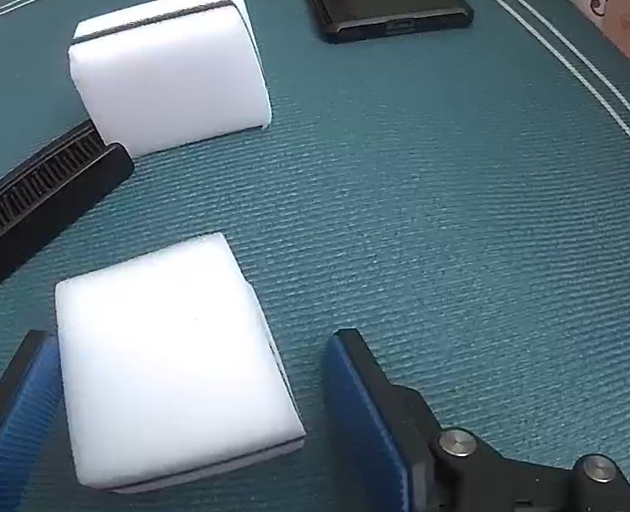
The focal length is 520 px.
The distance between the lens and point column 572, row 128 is 0.182 m.
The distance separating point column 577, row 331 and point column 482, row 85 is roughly 0.115 m.
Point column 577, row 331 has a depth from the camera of 0.130 m.
